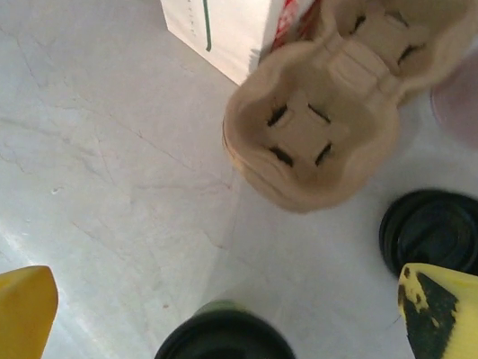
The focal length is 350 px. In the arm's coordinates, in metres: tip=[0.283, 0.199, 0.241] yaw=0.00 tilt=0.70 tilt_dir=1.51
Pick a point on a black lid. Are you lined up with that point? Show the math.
Black lid: pixel (446, 229)
Spot straight below the gripper: (212, 251)
Offset right in the picture ≈ 0.192 m
Offset up in the picture ≈ 0.016 m
Picture right, in the arm's axes = (cos(yaw), sin(yaw)) = (cos(0.00), sin(0.00)) = (1.000, 0.000)
Picture up, in the arm's axes = (-sin(yaw), cos(yaw)) = (0.000, 1.000)
Move = offset right × picture right + offset up × picture up = 0.192 × (1.000, 0.000) + 0.016 × (0.000, 1.000) = (0.192, 0.016) m
Target = tip + move = (0.283, 0.199) + (0.192, 0.016) = (0.475, 0.215) m
Distance to move = √(0.192² + 0.016²) = 0.193 m
Lined up (within 0.02 m)? 0.193 ≥ 0.02, so no
